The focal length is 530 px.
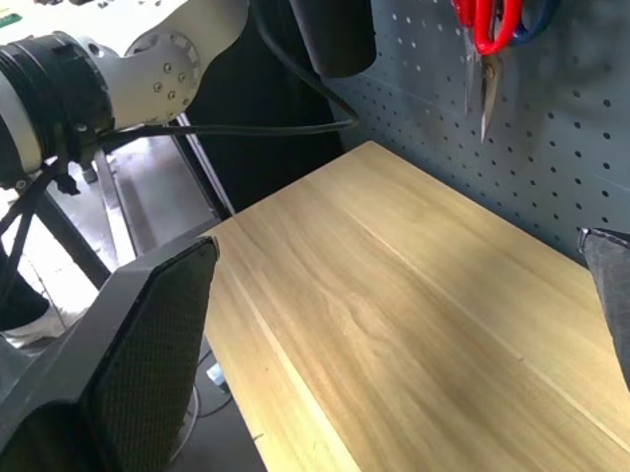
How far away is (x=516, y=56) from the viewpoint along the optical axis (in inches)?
14.20

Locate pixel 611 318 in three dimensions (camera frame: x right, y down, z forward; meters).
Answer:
(0.054, 0.015, 0.093)

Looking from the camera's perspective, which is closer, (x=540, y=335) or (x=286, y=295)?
(x=540, y=335)

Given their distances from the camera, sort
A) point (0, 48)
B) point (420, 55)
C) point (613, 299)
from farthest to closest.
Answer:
point (420, 55)
point (0, 48)
point (613, 299)

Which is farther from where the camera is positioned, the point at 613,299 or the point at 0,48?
the point at 0,48

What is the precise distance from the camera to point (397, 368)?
1.323ft

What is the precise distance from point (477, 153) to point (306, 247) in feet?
0.639

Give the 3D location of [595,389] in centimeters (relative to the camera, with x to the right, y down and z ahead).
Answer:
(18.5, 10.1, 33.9)

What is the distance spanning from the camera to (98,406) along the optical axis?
6.5cm

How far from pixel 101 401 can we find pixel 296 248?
19.09 inches

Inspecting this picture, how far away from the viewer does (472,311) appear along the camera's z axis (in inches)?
16.50

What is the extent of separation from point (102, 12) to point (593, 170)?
1.070ft

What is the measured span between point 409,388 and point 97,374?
34.9 centimetres

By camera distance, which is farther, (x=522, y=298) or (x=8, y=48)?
(x=522, y=298)

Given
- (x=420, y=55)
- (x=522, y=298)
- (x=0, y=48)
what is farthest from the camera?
(x=420, y=55)

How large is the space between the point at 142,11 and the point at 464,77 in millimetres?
270

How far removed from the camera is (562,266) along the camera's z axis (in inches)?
16.69

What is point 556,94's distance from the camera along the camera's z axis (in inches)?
13.61

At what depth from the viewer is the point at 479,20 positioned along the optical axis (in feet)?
1.024

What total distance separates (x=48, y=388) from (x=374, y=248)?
17.99 inches

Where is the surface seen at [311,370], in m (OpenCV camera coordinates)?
(-0.002, 0.107, 0.427)

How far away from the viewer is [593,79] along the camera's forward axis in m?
0.311

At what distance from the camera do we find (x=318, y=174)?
0.650 m
